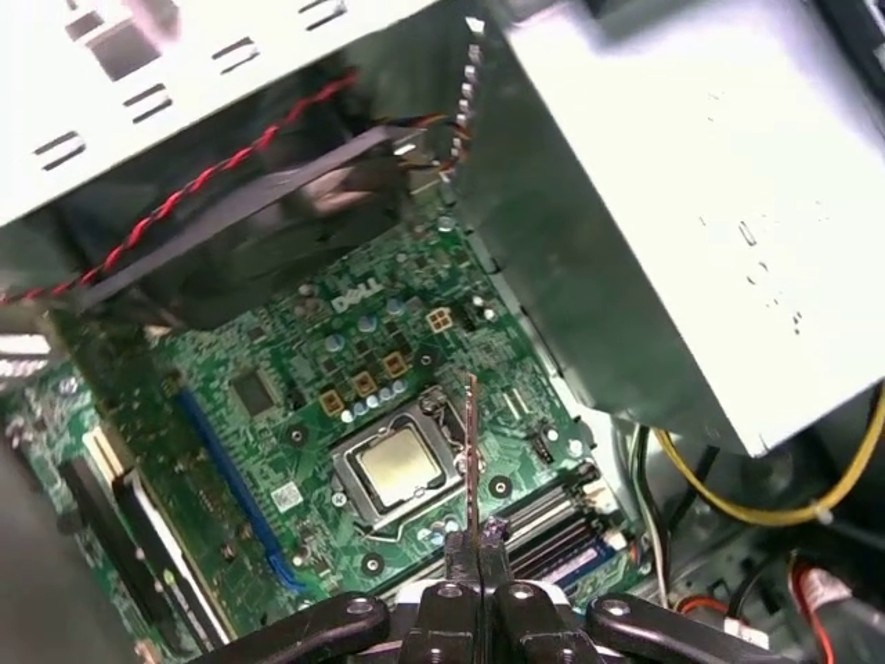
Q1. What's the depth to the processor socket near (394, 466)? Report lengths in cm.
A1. 27.3

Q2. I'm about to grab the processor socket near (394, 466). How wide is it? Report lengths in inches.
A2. 2.5

